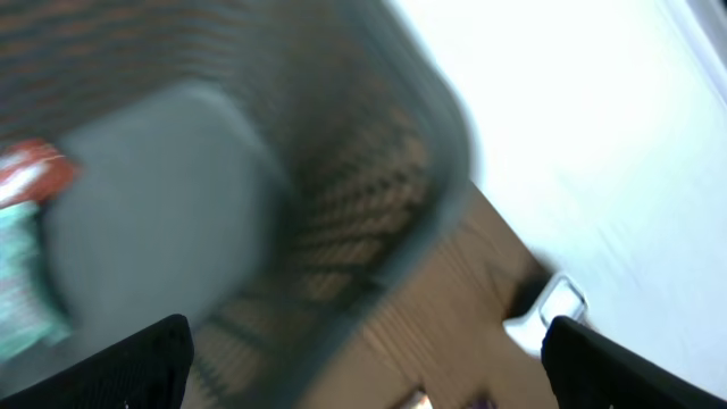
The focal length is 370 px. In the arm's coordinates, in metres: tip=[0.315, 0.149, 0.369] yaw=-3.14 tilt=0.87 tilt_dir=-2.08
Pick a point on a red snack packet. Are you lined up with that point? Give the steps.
Red snack packet: pixel (36, 169)
Spot straight below the gripper: (195, 314)
Error right in the picture ≈ -0.151 m
Error up in the picture ≈ 0.124 m
Picture right, in the arm's axes = (cos(yaw), sin(yaw)) = (cos(-3.14), sin(-3.14)) = (-1.000, -0.002)
Picture up, in the arm's axes = (-sin(yaw), cos(yaw)) = (0.002, -1.000)
Move = error right × picture right + error up × picture up = -0.151 × (-1.000, -0.002) + 0.124 × (0.002, -1.000) = (0.151, -0.124) m
Target = tip + move = (0.315, 0.149) + (0.151, -0.124) = (0.466, 0.025) m
Length of the move = √(0.151² + (-0.124)²) = 0.195 m
Lined up (within 0.02 m)? 0.195 ≥ 0.02, so no
